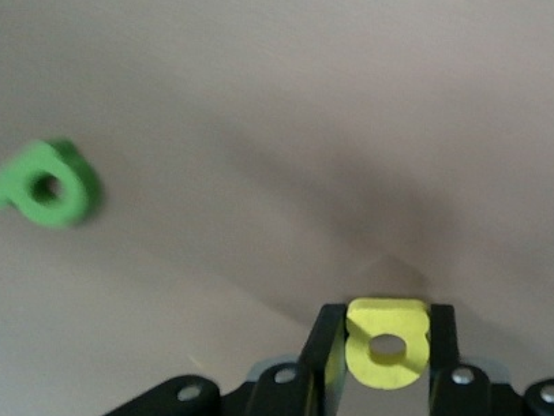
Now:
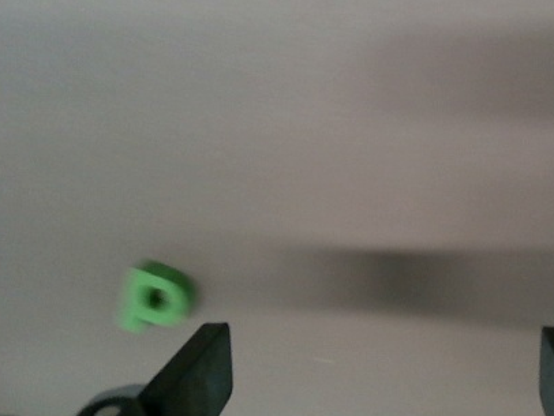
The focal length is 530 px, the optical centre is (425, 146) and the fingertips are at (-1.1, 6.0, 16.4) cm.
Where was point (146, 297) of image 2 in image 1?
[33, 181]
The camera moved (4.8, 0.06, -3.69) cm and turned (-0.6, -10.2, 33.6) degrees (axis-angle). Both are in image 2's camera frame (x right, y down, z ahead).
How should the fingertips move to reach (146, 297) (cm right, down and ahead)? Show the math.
In image 1: (33, 181)
Lens distortion: small
Corrected for the turn = (33, 181) rotated by (0.6, 10.2, -33.6) degrees = (231, 338)
Shift in x = 231 − 146 = 85 px
Pixels from centre = 231 − 425 = -194 px
Depth = (focal length × move right − pixels from centre × move ahead) ÷ shift = (530 × 4.8 − (-194) × (-3.69)) ÷ 85 = (2544 − 715.86) ÷ 85 = 1828.14 ÷ 85 = 21.5 cm
Right of the camera = (x − centre x) × depth ÷ focal length = (146 − 425) × 21.5 ÷ 530 = -11.3 cm
Down from the camera = (y − centre y) × depth ÷ focal length = (297 − 146) × 21.5 ÷ 530 = 6.1 cm
From the fingertips = (right, down, depth) − fingertips = (-11.3, 6.1, 21.5) − (-1.1, 6.0, 16.4) = (-10.2, 0.1, 5.1) cm
Between the fingers? no
